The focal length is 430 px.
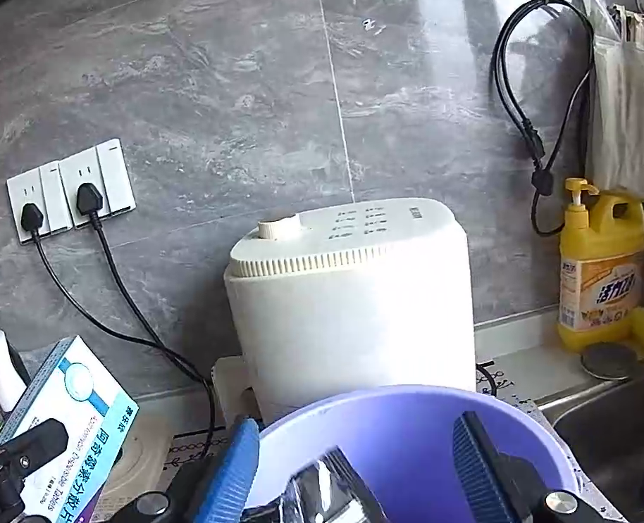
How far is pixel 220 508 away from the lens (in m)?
0.08

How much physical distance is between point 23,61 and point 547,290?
0.80 meters

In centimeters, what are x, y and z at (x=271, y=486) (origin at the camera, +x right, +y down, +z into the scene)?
(-3.4, 14.1, 24.6)

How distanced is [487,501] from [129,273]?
1.688 feet

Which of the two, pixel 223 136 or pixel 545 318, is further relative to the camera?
pixel 545 318

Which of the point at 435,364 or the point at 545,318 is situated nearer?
the point at 435,364

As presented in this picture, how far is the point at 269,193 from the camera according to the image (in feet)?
1.66

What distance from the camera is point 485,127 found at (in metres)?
0.51

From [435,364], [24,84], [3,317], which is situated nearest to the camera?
[435,364]

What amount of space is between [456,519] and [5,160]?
639mm

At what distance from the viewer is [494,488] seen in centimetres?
7.6

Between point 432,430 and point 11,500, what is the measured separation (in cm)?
25.0

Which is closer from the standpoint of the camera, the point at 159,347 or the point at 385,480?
the point at 385,480

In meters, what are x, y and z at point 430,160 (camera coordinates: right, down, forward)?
(0.132, -0.127, 0.515)

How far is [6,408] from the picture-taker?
44.9 cm

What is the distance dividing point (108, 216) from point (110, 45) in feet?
0.70

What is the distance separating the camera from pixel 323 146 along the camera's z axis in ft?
1.64

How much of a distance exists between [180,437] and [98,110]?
435mm

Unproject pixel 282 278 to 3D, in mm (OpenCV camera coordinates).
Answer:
(-27, 11, 297)

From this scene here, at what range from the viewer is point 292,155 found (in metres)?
0.50

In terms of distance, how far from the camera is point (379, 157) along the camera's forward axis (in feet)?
1.67

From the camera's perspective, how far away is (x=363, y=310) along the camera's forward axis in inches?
11.71

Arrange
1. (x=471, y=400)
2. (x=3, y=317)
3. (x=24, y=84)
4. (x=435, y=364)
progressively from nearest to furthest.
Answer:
(x=471, y=400) < (x=435, y=364) < (x=24, y=84) < (x=3, y=317)
